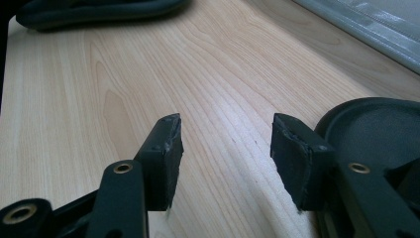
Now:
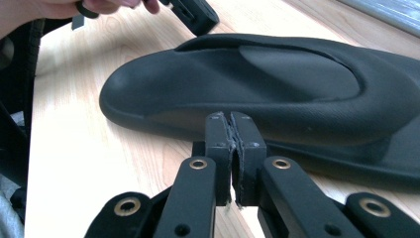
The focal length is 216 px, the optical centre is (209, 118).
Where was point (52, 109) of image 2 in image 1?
[21, 72]
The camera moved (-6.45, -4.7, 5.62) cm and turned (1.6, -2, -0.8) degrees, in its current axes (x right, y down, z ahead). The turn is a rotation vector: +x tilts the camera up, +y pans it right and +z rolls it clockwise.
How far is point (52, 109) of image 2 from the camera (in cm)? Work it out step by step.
Match in image 1: (21, 72)
Lens distortion: small
Without the rotation = (21, 72) rotated by (-1.6, 2, 0.8) degrees = (35, 77)
Disparity in y = 77 - 109 = -32 px
Pixels from centre = 77 - 118 = -41 px
Depth = (focal length × move down - pixels from centre × move ahead) / disparity = (216 × (-4.7) - (-41) × 5.62) / (-32) = (-1015.2 - (-230.42)) / (-32) = -784.78 / (-32) = 24.5 cm
